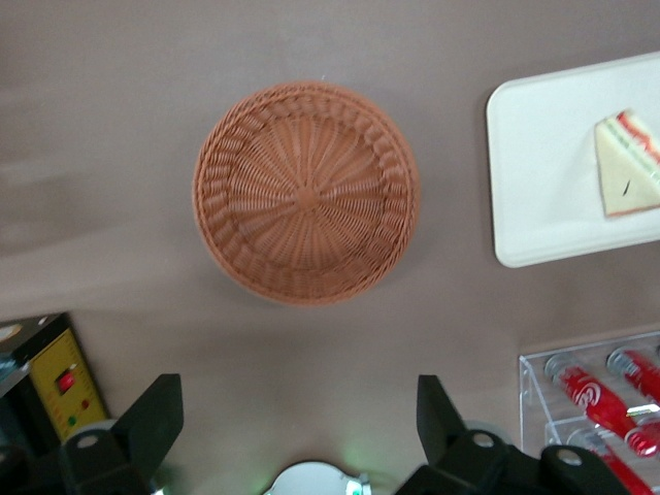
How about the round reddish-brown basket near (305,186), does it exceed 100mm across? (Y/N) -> Y
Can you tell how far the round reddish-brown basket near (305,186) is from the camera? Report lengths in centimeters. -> 55.5cm from the camera.
